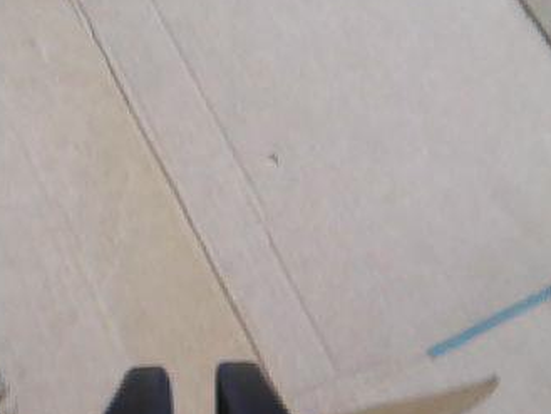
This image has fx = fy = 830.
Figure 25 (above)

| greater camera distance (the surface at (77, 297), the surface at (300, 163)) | the surface at (300, 163) |
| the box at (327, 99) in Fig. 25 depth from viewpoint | 0.341 m |
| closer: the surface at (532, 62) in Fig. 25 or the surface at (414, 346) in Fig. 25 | the surface at (414, 346) in Fig. 25 |
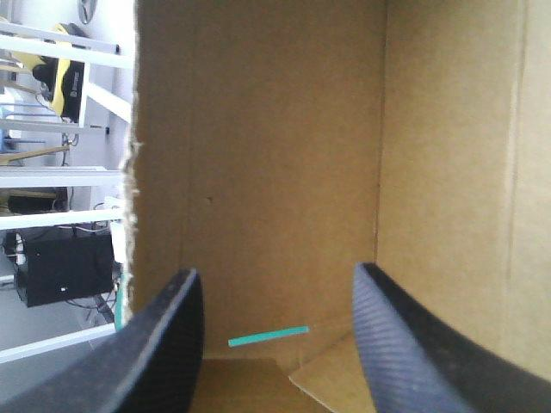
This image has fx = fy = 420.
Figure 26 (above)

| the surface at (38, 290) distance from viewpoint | 2.105 m |
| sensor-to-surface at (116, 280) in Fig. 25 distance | 0.274 m |
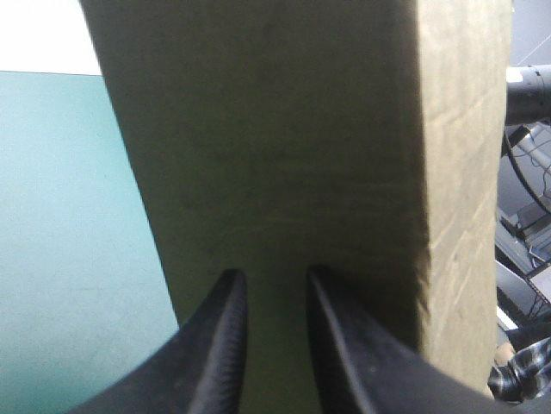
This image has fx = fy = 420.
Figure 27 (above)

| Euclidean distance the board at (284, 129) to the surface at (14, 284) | 0.415 m |
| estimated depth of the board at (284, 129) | 0.104 m |
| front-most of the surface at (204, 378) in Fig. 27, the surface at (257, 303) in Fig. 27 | the surface at (204, 378) in Fig. 27 |
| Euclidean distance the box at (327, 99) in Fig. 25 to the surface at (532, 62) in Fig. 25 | 0.091 m |
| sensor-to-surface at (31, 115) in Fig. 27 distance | 0.603 m |
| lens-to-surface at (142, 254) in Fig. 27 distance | 0.549 m |
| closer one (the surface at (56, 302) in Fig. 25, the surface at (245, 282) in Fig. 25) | the surface at (56, 302) in Fig. 25 |
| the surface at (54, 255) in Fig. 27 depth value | 0.467 m |
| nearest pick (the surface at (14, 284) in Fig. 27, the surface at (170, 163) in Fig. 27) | the surface at (170, 163) in Fig. 27 |
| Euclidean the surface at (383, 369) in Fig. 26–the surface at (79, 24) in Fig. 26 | 3.732 m |
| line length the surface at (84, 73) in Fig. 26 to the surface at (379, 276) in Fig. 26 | 3.019 m |
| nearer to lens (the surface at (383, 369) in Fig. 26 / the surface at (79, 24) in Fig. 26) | the surface at (383, 369) in Fig. 26 |
